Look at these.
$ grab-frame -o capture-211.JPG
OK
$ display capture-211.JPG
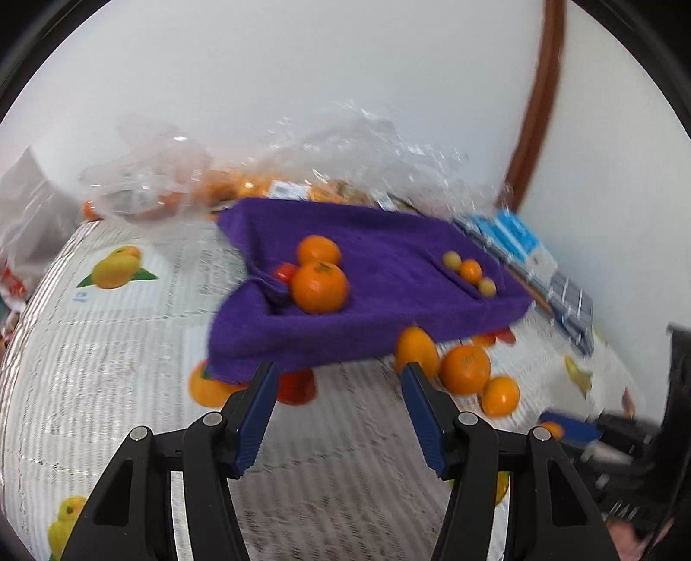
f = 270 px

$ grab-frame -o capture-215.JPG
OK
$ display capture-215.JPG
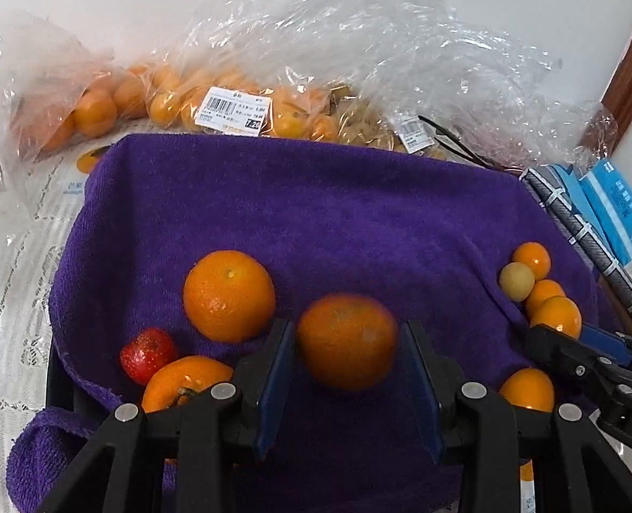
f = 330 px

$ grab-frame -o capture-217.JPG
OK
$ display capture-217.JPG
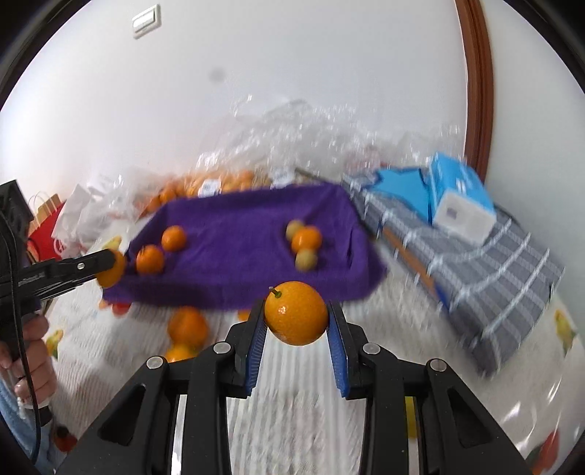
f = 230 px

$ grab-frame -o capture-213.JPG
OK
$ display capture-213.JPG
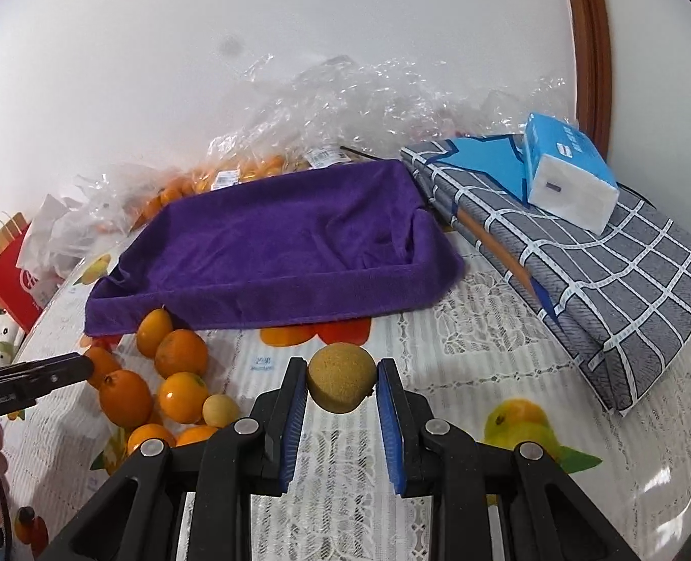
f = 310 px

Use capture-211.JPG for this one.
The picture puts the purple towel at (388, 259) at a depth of 32 cm.
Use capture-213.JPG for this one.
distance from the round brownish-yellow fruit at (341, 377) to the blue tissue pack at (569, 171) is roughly 26 cm
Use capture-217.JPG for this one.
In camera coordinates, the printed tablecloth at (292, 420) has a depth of 13 cm.
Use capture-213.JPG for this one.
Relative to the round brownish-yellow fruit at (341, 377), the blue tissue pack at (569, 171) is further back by 10 cm.
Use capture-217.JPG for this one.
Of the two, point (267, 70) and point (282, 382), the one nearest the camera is point (282, 382).
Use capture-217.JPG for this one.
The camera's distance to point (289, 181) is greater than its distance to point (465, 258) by 19 cm.
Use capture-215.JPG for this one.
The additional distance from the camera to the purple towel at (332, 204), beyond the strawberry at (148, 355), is 11 cm.
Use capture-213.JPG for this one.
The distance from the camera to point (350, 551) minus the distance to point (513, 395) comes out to -5 cm.
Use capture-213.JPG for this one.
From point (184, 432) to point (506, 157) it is 40 cm.
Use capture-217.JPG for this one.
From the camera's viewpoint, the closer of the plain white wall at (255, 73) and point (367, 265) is point (367, 265).
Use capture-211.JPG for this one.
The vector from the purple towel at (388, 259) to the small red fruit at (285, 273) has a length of 15 cm.
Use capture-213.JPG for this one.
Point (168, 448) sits 6 cm from the camera.
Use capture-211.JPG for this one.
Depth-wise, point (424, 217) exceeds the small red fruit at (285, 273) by 18 cm.
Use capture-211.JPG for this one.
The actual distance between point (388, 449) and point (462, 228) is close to 38 cm.
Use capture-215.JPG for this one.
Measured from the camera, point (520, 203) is 25 cm away.
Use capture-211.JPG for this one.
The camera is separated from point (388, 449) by 14 cm.
